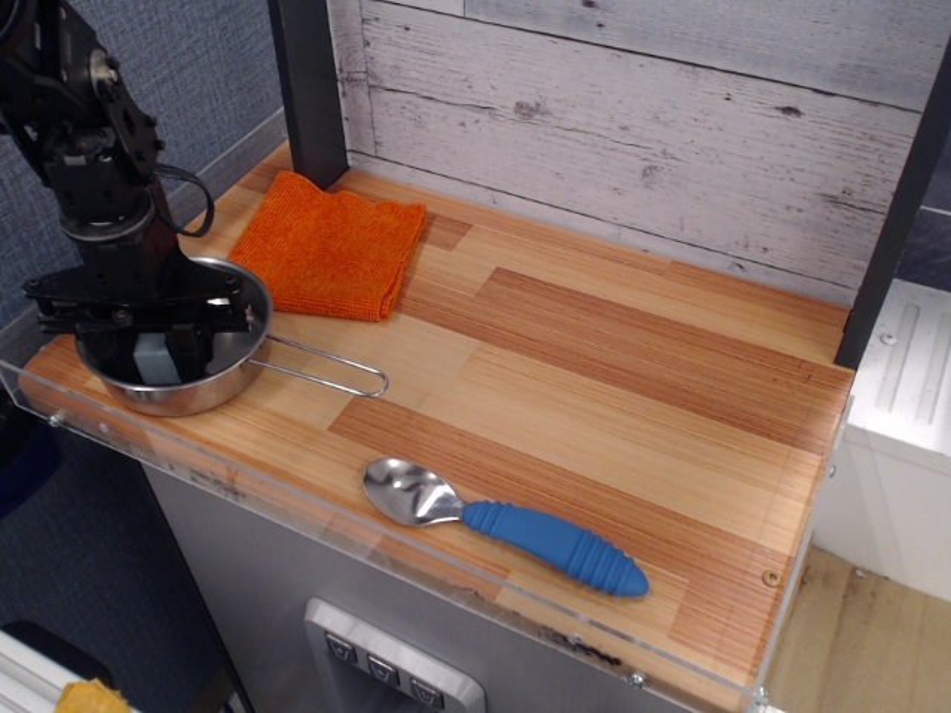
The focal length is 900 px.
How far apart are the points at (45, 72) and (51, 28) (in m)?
0.016
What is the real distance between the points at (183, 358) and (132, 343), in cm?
4.6
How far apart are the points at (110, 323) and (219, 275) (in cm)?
6.0
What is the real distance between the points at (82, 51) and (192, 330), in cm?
14.3
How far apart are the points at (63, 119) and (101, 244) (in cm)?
6.0
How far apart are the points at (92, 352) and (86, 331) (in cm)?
1.5
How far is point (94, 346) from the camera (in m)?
0.443
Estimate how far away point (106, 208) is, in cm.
38.7
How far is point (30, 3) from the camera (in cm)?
27.8
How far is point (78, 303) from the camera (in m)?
0.439
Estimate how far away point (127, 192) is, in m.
0.388
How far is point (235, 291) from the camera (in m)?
0.432
